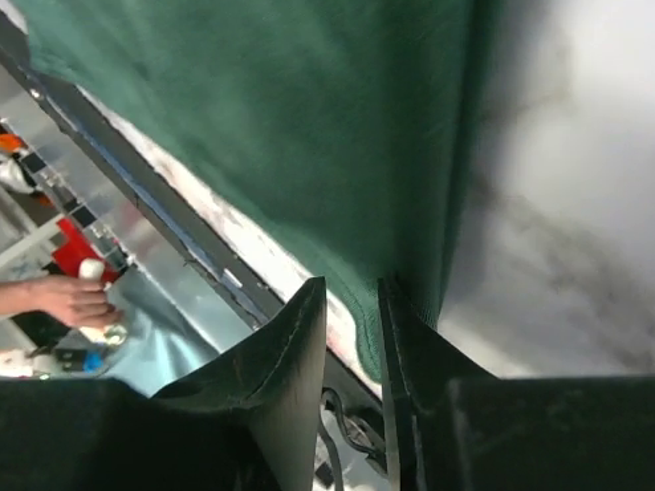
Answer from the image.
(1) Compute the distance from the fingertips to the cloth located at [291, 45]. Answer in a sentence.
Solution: From the end effector fingertips to the cloth located at [291, 45] it is 6.9 cm.
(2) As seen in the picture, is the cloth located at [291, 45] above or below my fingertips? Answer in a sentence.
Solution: In the picture, the cloth located at [291, 45] is above the fingertips.
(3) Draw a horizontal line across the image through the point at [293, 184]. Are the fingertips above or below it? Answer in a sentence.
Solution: The fingertips appear below the point at [293, 184] in the image.
